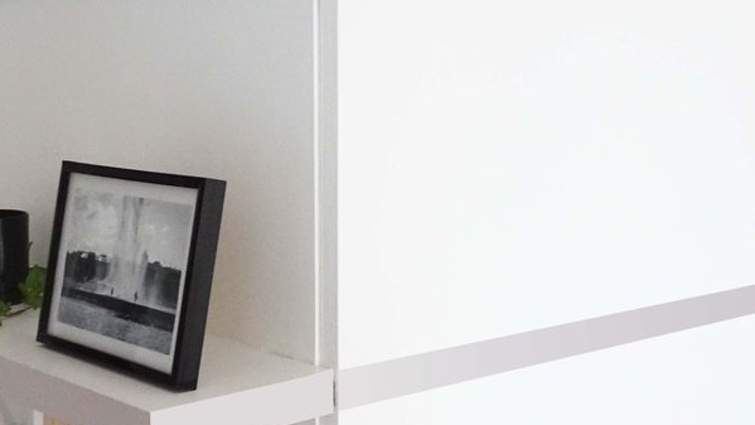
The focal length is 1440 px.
(1) What's the minimum gripper opening that fits around the framed black and white photograph near (134,269)?
Solution: 15.2 centimetres.
(2) Guess how far the framed black and white photograph near (134,269) is from the lens.
Solution: 107.3 centimetres.
